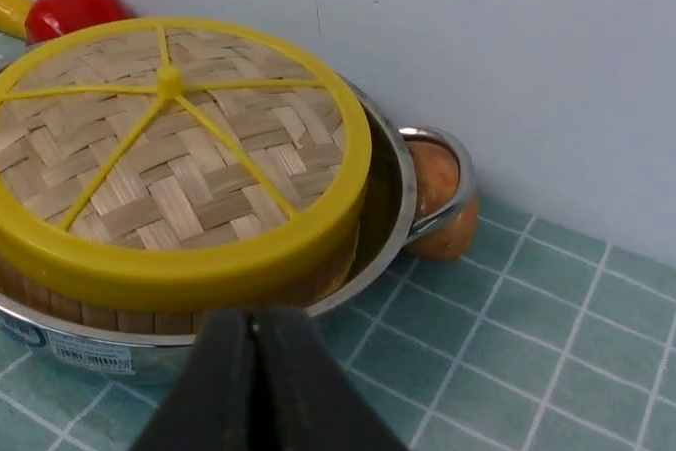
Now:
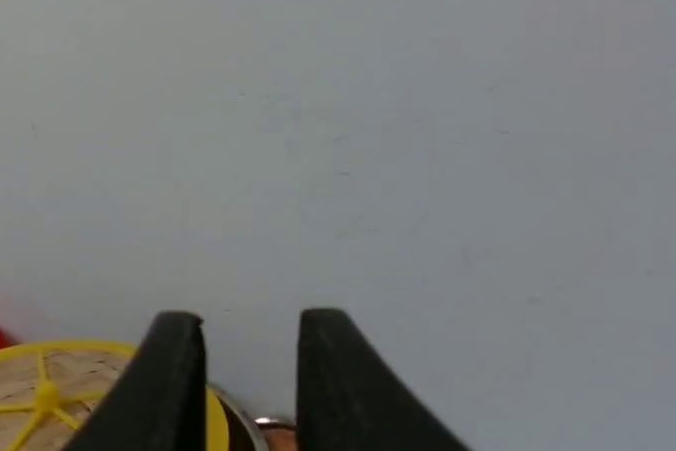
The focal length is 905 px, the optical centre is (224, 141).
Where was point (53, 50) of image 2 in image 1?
out of view
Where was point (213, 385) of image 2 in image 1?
[352, 86]
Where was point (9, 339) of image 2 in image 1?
[126, 10]
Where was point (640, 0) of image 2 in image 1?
out of view
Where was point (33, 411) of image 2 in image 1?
[155, 96]
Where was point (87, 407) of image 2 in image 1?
[214, 98]
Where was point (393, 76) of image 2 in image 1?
out of view
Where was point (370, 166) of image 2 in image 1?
out of view
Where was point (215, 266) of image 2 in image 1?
out of view
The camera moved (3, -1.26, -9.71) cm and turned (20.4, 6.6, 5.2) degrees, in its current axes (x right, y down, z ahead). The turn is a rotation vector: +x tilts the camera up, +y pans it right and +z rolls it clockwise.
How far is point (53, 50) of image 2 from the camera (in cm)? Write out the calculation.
Match in image 1: out of view, so can't triangulate
Estimated depth ≈ 66.3 cm
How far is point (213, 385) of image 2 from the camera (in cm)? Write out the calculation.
Match in image 1: (352, 86)
Lens distortion: small
With the camera's turn undone = (352, 86) rotated by (-20.4, -6.6, -5.2) degrees = (258, 408)
Disparity in x = 258 - 213 = 45 px
Pixels from centre = 258 - 224 = 34 px
Depth = (focal length · move right - pixels from centre · move ahead) / disparity = (905 · 3 - 34 · (-9.71)) / 45 = (2715 - (-330.14)) / 45 = 3045.14 / 45 = 67.7 cm
